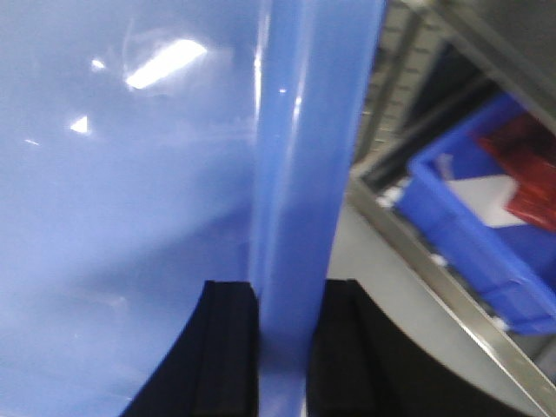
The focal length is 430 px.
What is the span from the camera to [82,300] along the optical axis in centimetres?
17.5

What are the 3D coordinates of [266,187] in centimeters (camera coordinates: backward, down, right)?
(-11.5, -0.2, -0.3)

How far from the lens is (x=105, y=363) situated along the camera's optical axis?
0.197 m

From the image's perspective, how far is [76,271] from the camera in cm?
16.9

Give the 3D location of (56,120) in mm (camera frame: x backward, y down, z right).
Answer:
(-148, -25, -76)

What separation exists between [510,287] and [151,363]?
2.125ft

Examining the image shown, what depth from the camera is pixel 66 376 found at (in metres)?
0.197

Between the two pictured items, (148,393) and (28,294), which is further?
(28,294)

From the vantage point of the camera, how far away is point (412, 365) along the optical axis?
0.076m

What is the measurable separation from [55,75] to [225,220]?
0.250 ft

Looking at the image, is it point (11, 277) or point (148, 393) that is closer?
point (148, 393)

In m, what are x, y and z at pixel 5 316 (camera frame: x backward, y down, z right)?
(-0.179, 0.051, -0.113)

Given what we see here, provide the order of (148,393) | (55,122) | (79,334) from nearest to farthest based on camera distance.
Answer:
(148,393) → (55,122) → (79,334)

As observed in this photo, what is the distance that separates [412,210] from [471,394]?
0.755 meters

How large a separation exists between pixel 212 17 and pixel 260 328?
0.323 ft

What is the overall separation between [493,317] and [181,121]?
820mm

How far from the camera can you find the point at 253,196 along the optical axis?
6.35 inches

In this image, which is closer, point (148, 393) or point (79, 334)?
point (148, 393)

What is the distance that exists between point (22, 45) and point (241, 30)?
0.072 m

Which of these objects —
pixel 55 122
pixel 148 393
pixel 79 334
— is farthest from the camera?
pixel 79 334

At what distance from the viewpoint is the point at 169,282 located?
0.177 metres

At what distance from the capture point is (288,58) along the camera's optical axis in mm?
90

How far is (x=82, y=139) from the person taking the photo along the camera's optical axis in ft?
0.488
